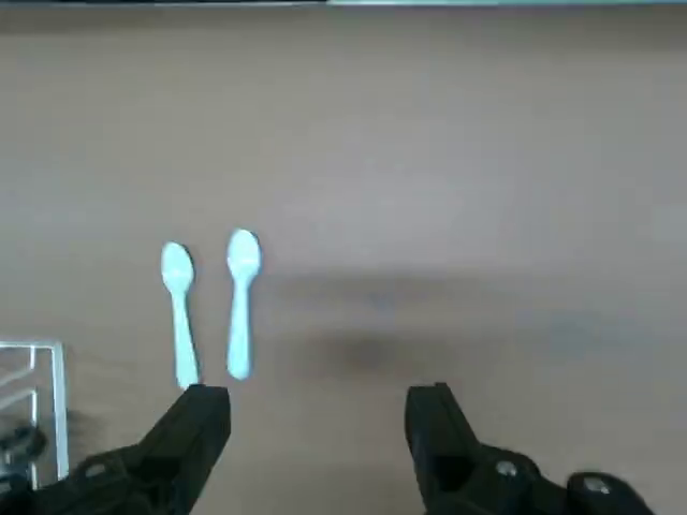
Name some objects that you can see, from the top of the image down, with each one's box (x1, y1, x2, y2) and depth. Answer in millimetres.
light blue plastic spoon: [226, 230, 261, 380], 431 mm
light blue plastic spoon: [161, 241, 200, 389], 434 mm
white wire rack: [0, 340, 69, 488], 458 mm

